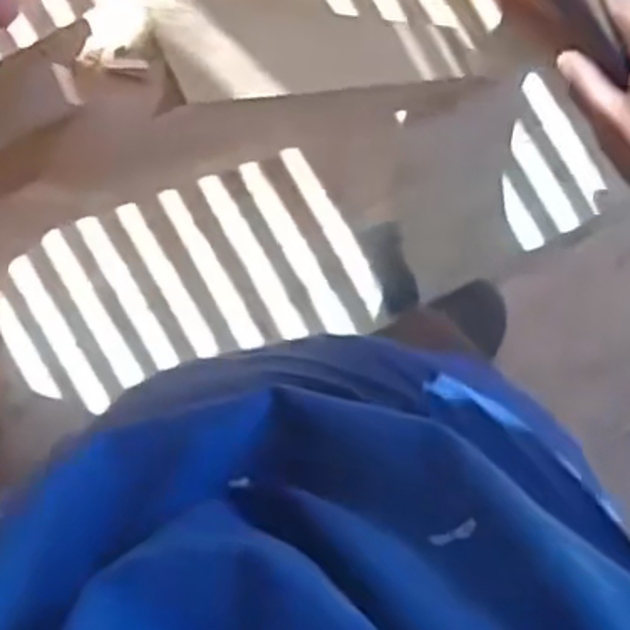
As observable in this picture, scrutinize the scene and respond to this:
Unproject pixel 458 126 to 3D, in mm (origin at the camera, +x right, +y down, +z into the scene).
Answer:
(91, -120, 623)

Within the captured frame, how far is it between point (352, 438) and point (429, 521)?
3.6 centimetres

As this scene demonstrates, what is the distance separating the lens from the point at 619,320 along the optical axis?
146.7 centimetres

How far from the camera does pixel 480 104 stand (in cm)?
62.0

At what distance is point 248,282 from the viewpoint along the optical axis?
2.086ft

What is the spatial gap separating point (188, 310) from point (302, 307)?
7.3 cm

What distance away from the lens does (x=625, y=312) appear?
1.457 metres

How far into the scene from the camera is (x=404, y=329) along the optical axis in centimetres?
96.6

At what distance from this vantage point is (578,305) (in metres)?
1.507

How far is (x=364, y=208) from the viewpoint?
2.096 feet

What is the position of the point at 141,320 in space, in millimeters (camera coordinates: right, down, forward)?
(-112, 3, 638)

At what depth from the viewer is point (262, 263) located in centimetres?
63.4

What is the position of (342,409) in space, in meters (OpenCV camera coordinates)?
(0.009, 0.030, 0.327)

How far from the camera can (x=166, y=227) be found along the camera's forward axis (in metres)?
0.632

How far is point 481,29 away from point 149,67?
1.380 feet
